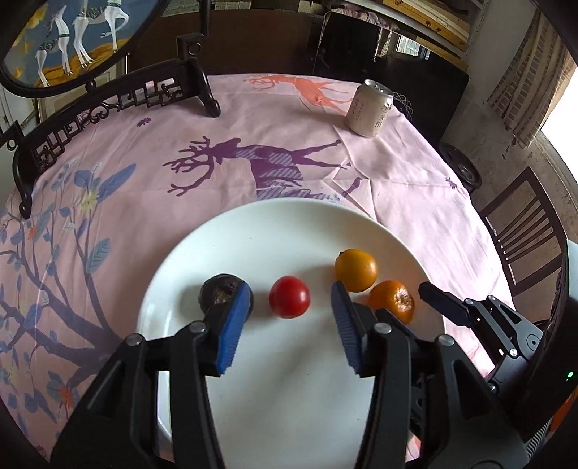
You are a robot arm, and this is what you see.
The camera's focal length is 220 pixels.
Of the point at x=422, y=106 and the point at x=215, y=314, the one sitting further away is the point at x=422, y=106.
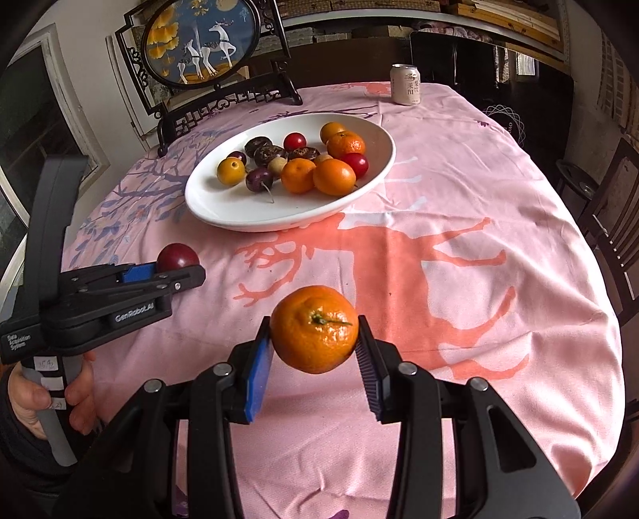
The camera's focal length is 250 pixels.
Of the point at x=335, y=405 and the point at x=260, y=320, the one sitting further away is the point at x=260, y=320.
